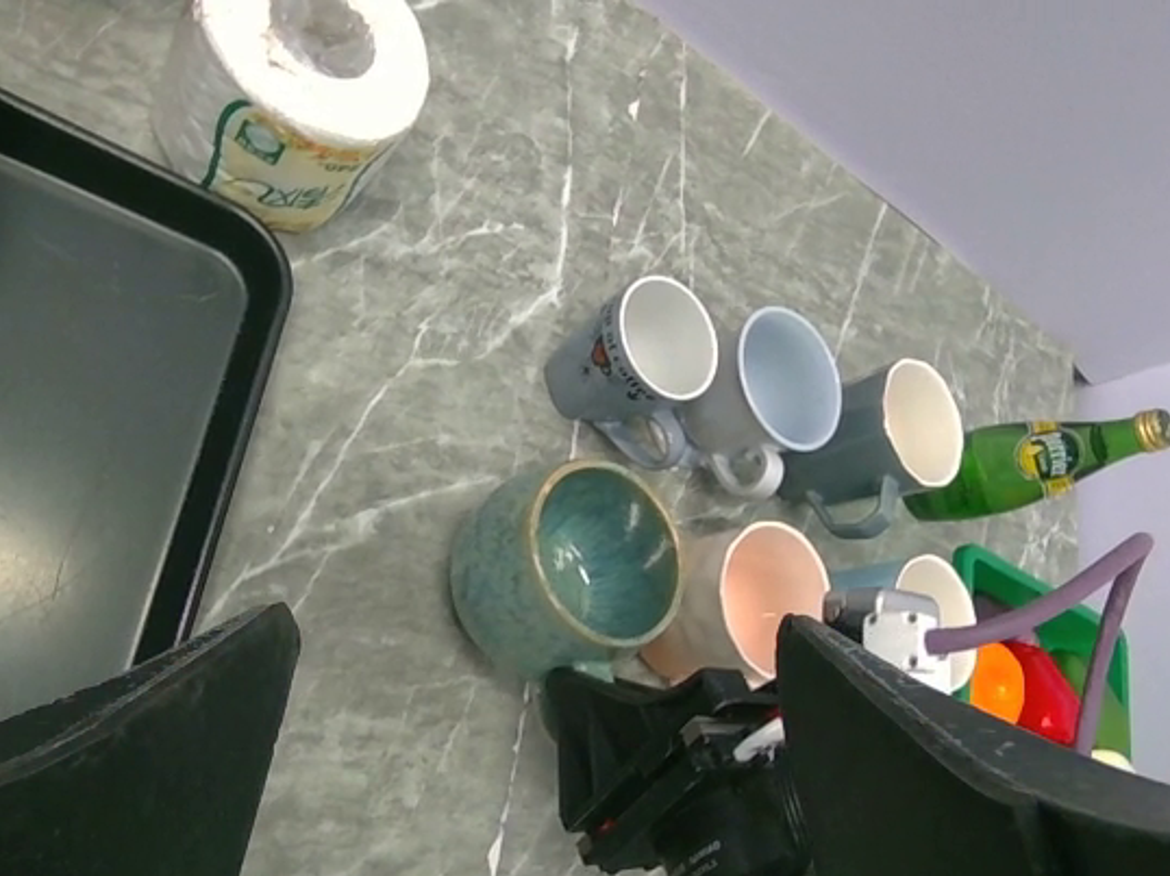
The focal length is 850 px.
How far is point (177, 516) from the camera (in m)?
0.38
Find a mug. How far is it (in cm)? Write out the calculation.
Location: (570, 561)
Edge pixels: (450, 585), (678, 554)
Size in the image = √((678 - 450)² + (585 - 554)²) = 230 px
Physical size ≈ 11.6 cm
Distance = focal length · physical size / size in the image = 850 · 11.6 / 230 = 42.9 cm
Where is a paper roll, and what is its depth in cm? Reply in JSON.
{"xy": [299, 96], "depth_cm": 34.7}
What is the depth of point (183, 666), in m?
0.11
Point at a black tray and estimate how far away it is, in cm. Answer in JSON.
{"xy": [27, 414], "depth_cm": 35.5}
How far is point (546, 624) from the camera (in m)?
0.39
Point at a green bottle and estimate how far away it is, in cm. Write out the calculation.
Location: (1049, 453)
Edge pixels: (1033, 423), (1045, 498)
Size in the image = √((1045 - 1033)² + (498 - 423)²) = 76 px
Physical size ≈ 5.5 cm
Distance = focal length · physical size / size in the image = 850 · 5.5 / 76 = 61.5 cm
